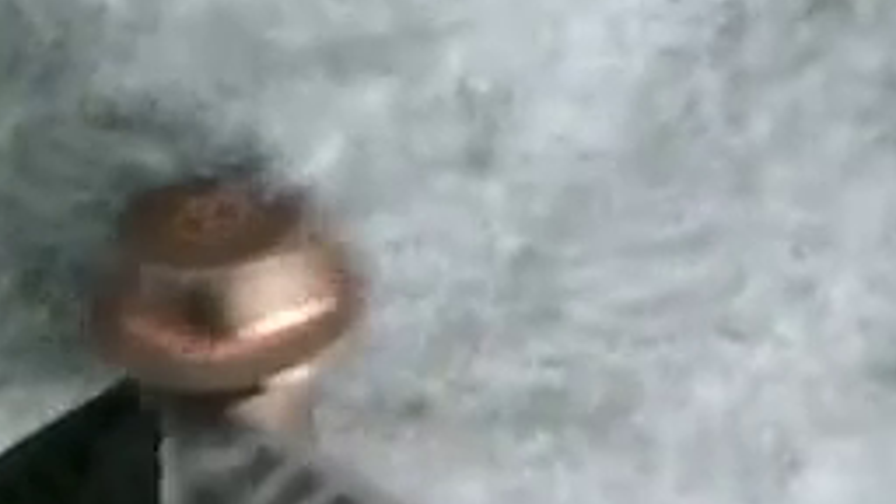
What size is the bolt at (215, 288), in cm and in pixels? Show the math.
Actual size ≈ 1.9 cm
Endpoints: (99, 288), (362, 288)
Size in pixels = 362 - 99 = 263 px
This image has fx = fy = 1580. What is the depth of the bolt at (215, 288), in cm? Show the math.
Depth = focal length × actual size / size in pixels = 1580 × 1.9 / 263 = 11.4 cm
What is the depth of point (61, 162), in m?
0.112
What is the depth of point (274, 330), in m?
0.111
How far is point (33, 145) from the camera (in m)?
0.111
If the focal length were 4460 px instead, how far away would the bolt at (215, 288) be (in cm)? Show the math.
Depth = focal length × actual size / size in pixels = 4460 × 1.9 / 263 = 32.2 cm
